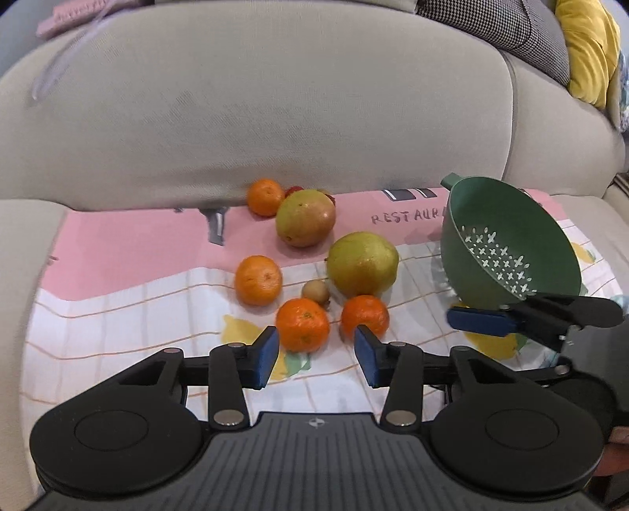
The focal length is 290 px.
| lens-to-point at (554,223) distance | 30 cm. |
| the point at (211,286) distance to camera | 25 cm. |
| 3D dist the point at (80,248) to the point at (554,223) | 61 cm. |
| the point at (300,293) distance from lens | 29 cm. |
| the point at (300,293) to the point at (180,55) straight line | 32 cm. |
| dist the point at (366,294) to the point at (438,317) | 9 cm. |
